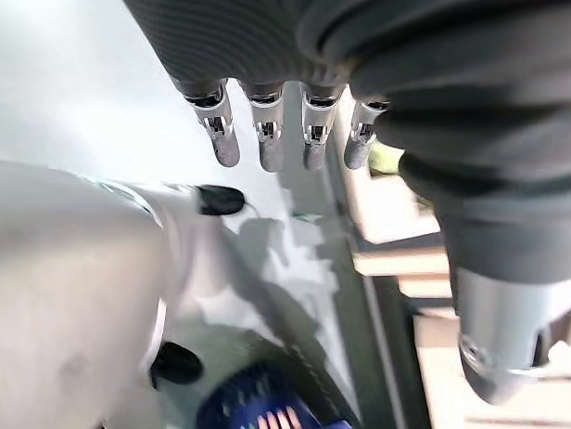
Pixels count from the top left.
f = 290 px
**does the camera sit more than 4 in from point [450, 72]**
No.

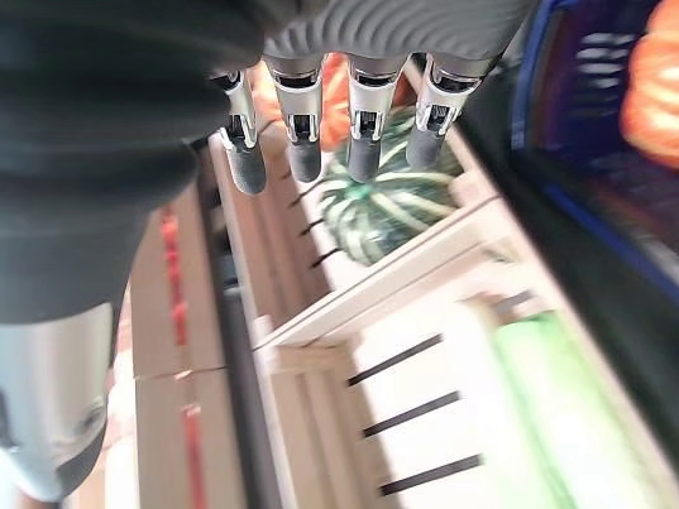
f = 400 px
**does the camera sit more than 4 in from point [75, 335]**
No.

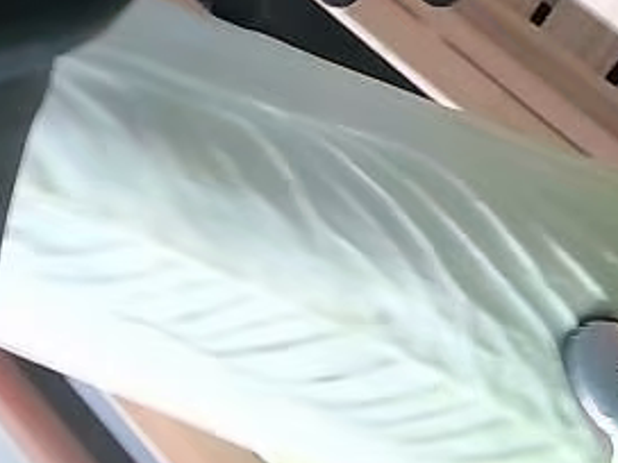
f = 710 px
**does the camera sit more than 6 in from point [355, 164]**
No.

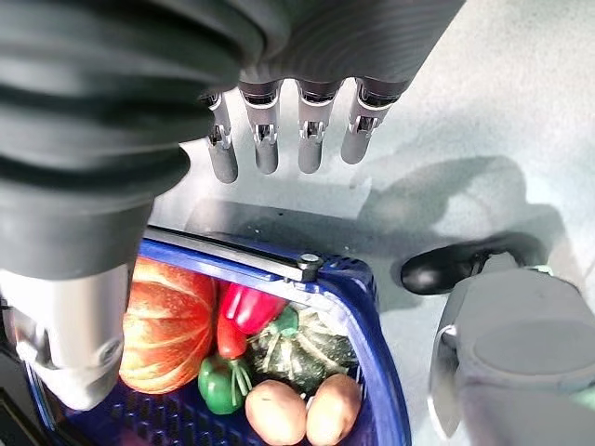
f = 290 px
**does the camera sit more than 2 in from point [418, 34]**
Yes.

